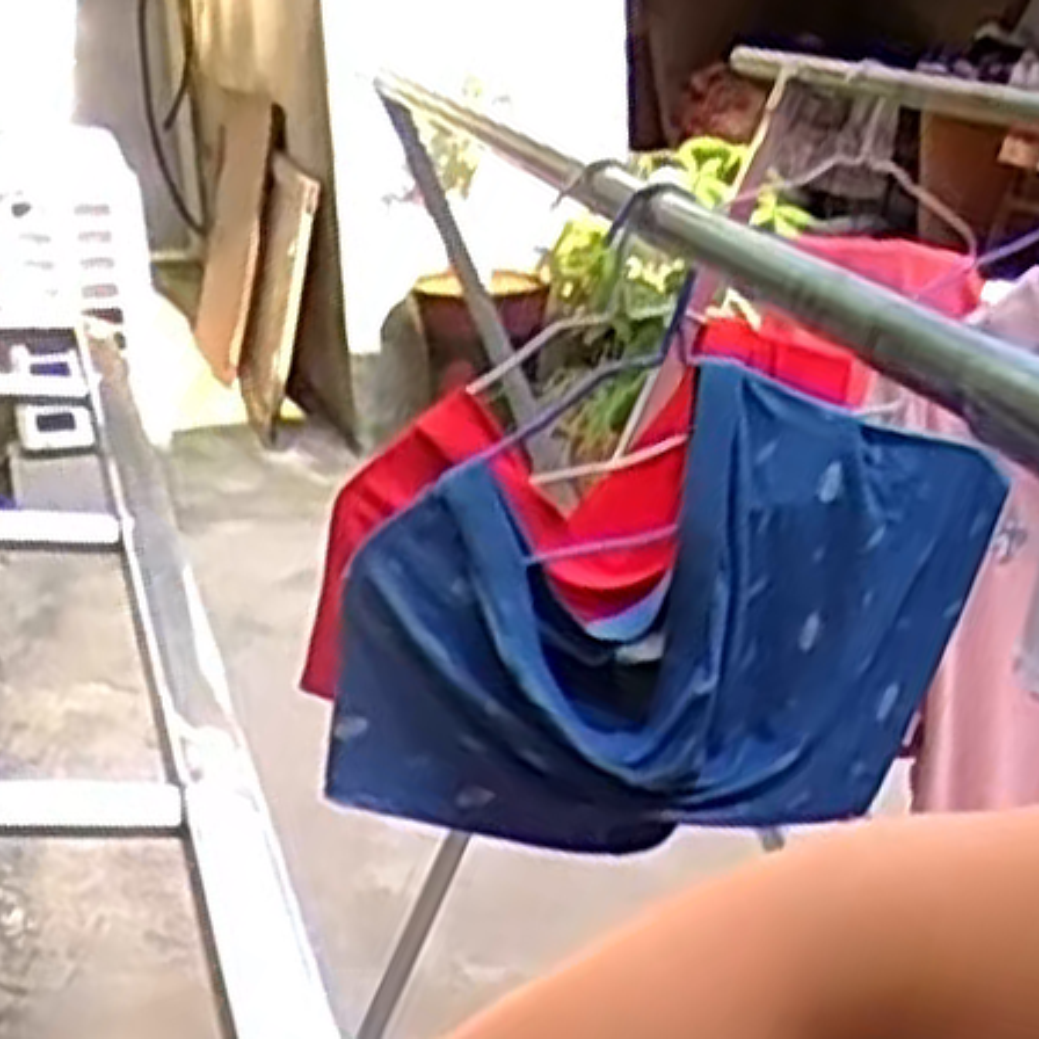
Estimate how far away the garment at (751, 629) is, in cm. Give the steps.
Edges: (343, 604), (966, 604)
Physical size ~ 36.7 cm
Apparent size = 966 - 343 = 623 px
Focal length ~ 1770 px
Depth = focal length * physical size / apparent size = 1770 * 36.7 / 623 = 104.3 cm
